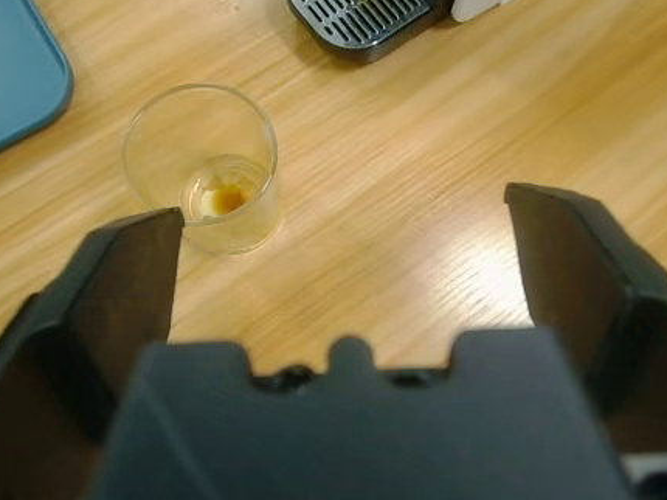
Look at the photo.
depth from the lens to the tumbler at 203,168 about 29.9 centimetres
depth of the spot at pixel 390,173 about 30.6 centimetres
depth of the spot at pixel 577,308 about 8.9 centimetres
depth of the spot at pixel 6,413 about 6.7 centimetres
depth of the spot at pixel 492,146 about 31.4 centimetres
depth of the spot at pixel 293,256 about 29.1 centimetres
